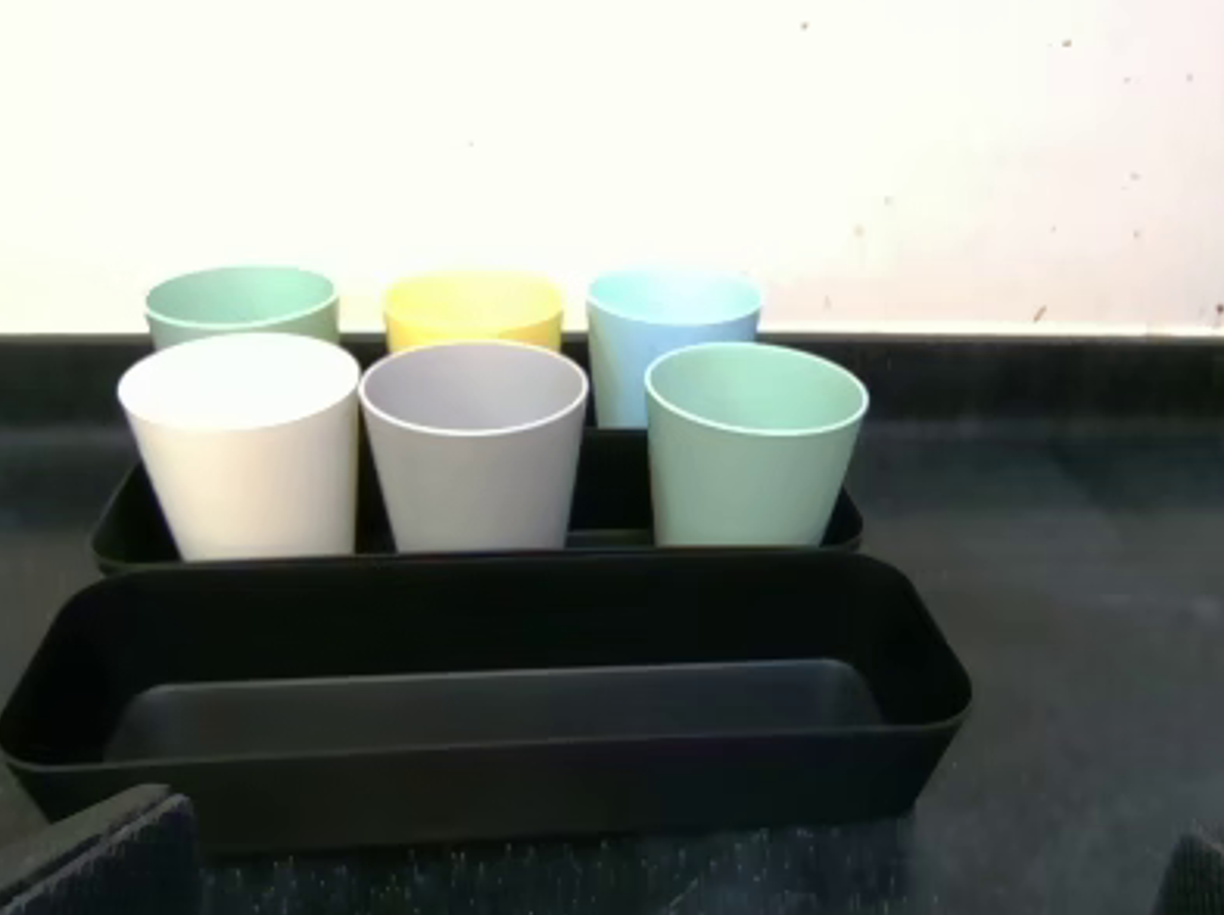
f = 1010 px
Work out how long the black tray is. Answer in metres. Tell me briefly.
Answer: 0.258 meters, roughly.
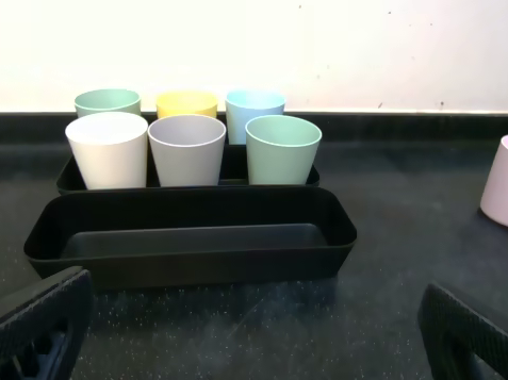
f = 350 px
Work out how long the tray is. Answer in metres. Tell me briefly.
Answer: 0.258 meters, roughly.
